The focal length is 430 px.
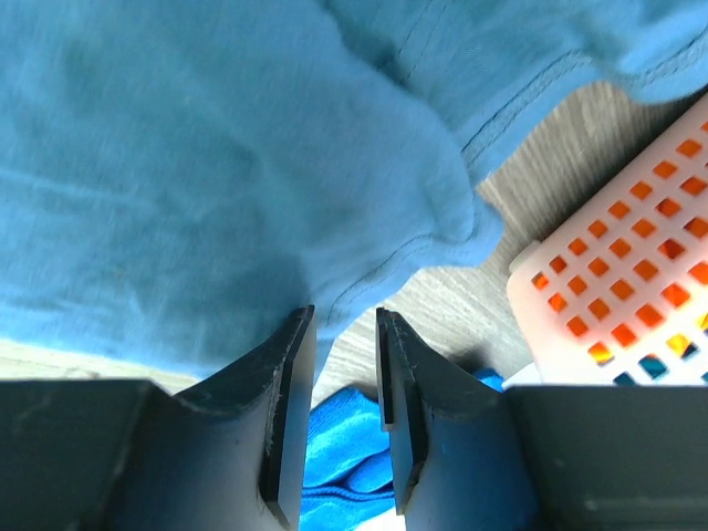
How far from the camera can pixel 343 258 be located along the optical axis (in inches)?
5.42

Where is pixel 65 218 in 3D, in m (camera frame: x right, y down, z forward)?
(-0.062, -0.010, 0.092)

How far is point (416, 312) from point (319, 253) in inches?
3.64

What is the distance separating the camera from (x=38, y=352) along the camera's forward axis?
0.133 metres

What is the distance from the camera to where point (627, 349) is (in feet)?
0.492

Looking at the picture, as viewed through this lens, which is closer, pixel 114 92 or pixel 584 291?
pixel 114 92

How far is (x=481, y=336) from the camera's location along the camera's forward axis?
10.30 inches

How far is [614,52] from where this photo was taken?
0.377 ft

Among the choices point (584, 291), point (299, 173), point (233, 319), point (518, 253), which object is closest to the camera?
point (299, 173)

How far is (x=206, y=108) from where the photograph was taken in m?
0.088

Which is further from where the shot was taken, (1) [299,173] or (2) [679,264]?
(2) [679,264]

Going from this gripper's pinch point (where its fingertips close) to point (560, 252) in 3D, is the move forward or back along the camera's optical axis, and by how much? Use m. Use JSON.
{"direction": "forward", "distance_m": 0.037}

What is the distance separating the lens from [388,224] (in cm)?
13.4

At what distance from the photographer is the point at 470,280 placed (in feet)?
0.687

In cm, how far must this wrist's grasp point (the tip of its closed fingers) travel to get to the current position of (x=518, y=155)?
8.7

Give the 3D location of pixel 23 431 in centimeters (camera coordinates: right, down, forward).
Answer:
(-2.5, 1.3, 3.2)

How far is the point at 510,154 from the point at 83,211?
0.127 meters

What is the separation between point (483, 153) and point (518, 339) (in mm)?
184

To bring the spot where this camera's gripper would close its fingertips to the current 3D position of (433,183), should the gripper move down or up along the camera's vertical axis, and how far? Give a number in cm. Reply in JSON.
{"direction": "up", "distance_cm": 4.2}

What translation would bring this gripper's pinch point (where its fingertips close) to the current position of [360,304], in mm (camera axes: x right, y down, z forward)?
(4, -3, 13)

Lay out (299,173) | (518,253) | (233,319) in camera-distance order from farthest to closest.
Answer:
(518,253), (233,319), (299,173)

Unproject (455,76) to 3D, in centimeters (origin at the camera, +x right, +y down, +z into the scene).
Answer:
(2.8, -5.2, 11.9)

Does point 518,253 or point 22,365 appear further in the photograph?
point 518,253

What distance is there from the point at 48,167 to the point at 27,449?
72 mm

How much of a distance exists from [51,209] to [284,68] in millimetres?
57

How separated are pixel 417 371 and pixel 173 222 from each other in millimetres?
67

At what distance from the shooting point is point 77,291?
10.5 cm
